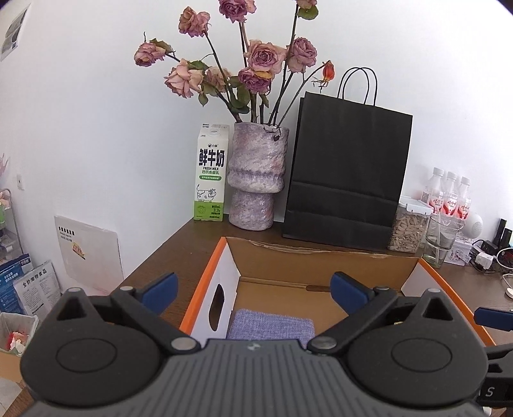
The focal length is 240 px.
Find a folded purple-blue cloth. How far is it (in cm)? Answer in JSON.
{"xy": [271, 324], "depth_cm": 26.3}
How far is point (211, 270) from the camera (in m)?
0.256
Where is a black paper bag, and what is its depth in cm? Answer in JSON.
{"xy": [346, 176], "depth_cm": 48.7}
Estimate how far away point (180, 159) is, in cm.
65.0
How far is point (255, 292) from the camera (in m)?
0.337
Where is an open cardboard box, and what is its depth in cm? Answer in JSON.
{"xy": [321, 261], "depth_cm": 34.4}
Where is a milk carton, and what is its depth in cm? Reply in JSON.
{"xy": [210, 173], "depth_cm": 54.7}
